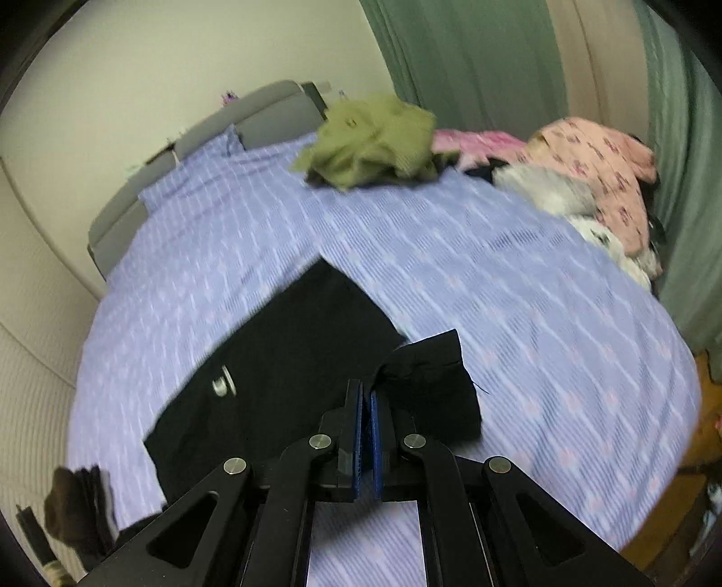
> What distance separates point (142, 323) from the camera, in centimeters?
65.0 cm
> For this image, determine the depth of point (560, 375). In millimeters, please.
287 mm
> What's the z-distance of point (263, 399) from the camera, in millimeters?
380 mm
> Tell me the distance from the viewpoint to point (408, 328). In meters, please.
0.397 m
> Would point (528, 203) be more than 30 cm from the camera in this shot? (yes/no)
Yes
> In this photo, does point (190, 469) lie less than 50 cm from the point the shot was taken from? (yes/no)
Yes
